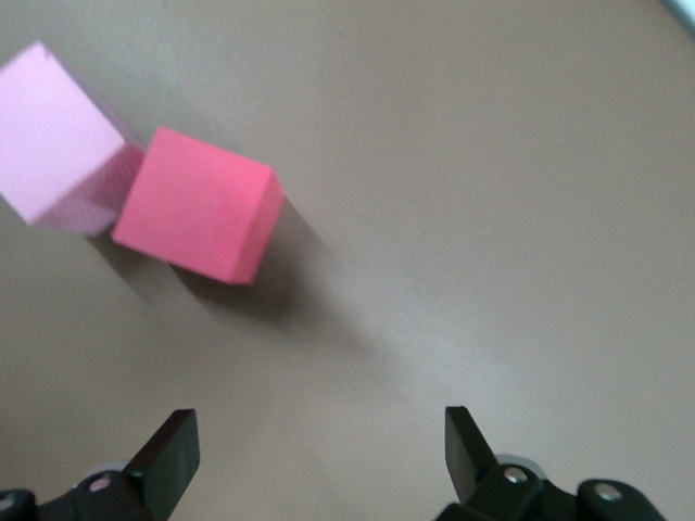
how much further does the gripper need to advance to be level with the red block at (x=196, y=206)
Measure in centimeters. About 4.4 centimeters along the axis.
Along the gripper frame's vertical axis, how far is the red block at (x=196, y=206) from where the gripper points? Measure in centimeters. The gripper should go 8.1 centimeters up.
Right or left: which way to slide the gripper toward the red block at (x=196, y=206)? Left, judging by the image.
